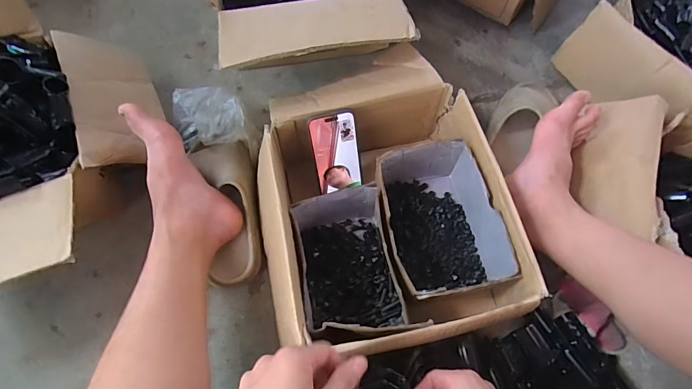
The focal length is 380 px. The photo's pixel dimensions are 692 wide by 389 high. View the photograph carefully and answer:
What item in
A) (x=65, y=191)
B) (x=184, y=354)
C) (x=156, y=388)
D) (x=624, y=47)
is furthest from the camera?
(x=624, y=47)

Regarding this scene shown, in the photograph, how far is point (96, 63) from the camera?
0.602 metres

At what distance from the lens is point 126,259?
2.000 feet

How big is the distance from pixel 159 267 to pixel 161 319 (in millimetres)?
67

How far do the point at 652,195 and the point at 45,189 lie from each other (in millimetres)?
795

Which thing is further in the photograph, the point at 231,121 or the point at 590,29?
the point at 590,29

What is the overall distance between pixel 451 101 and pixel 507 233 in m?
0.219

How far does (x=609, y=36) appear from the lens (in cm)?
67.1

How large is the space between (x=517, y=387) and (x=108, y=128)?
0.659 m

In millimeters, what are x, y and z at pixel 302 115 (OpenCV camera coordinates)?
(-61, -112, 537)

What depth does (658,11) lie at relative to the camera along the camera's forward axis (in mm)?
697

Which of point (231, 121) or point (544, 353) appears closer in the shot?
point (544, 353)

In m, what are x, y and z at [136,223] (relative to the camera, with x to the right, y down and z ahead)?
(-0.348, 0.049, 0.628)

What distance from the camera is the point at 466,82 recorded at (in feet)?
2.420

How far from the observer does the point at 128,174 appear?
0.619 m

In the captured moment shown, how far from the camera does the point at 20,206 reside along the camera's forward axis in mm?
464

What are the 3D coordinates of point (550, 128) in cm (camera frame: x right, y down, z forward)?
(30.0, -9.7, 55.4)

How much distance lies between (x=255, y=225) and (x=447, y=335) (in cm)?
31.3

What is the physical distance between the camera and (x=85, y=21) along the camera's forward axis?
77.1cm

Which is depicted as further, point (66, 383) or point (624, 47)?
point (624, 47)

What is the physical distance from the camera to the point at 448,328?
16.94 inches

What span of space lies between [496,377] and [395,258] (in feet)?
0.665

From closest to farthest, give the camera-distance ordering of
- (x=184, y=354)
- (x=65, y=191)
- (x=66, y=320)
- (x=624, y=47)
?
(x=184, y=354) < (x=65, y=191) < (x=66, y=320) < (x=624, y=47)
